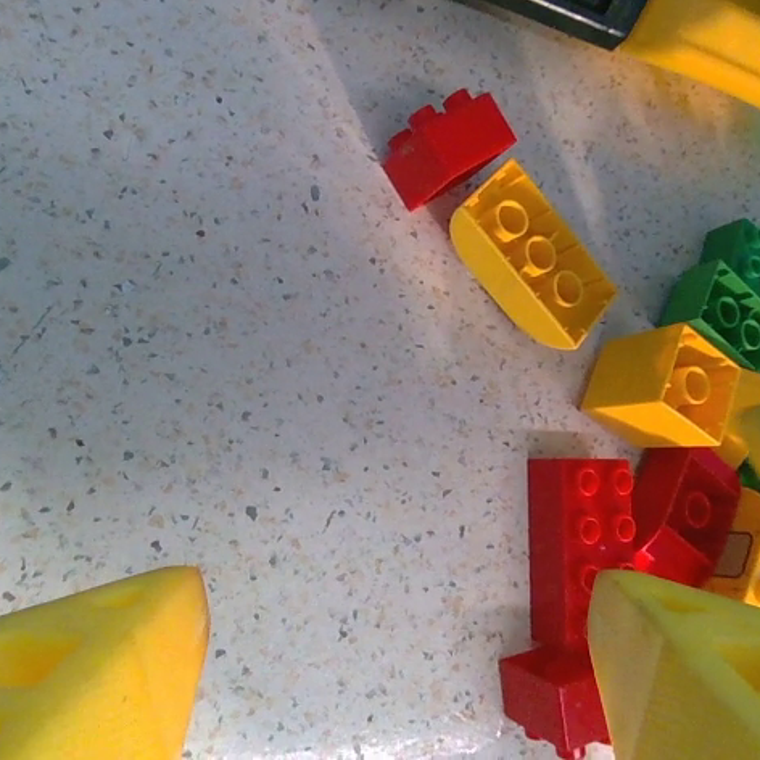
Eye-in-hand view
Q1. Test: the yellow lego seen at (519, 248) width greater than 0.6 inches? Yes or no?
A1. yes

